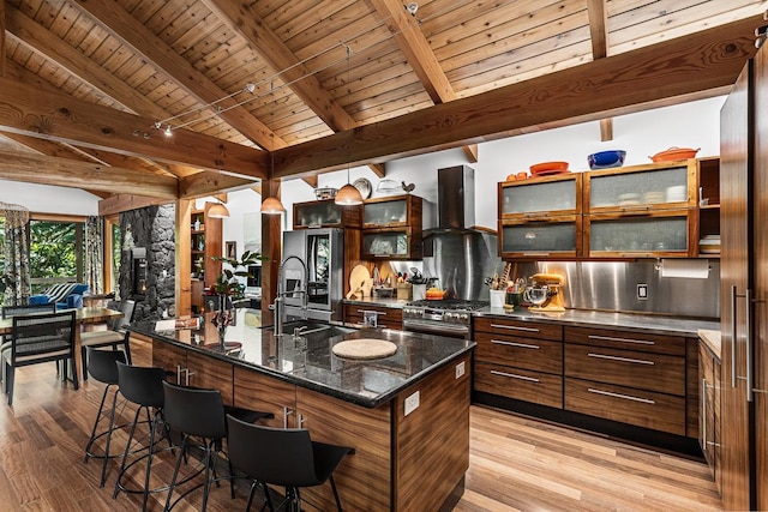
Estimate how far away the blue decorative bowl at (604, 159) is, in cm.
322.6
